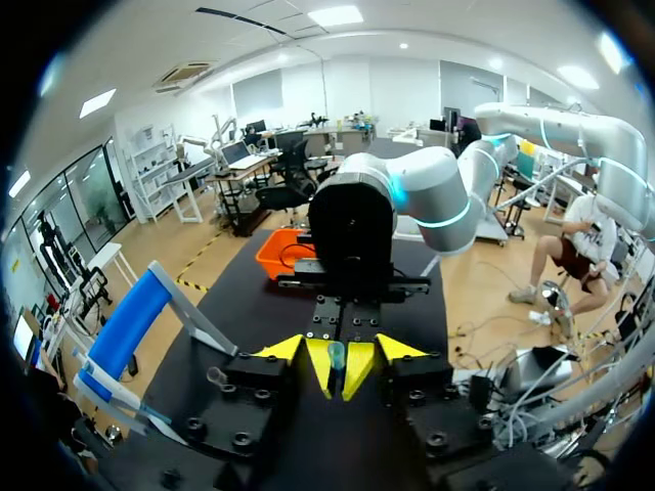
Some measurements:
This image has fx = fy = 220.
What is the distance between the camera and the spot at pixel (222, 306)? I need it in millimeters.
That's 552 millimeters.
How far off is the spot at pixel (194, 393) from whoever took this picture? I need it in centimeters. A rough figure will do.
I'd say 34 centimeters.
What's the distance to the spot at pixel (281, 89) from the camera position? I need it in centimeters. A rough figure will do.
The depth is 400 centimeters.
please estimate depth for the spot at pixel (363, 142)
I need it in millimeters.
Approximately 3418 millimeters.
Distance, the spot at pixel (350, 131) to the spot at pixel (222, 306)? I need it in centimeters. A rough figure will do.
It comes to 359 centimeters.
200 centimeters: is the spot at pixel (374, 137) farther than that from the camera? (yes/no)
yes
